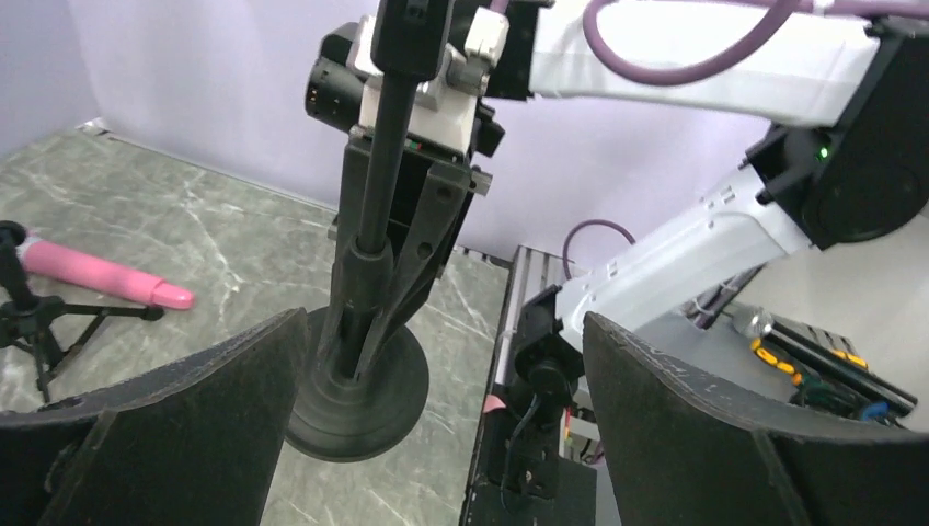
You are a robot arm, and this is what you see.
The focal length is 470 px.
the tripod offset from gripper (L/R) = Left: 34 centimeters
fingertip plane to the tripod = 12 centimeters
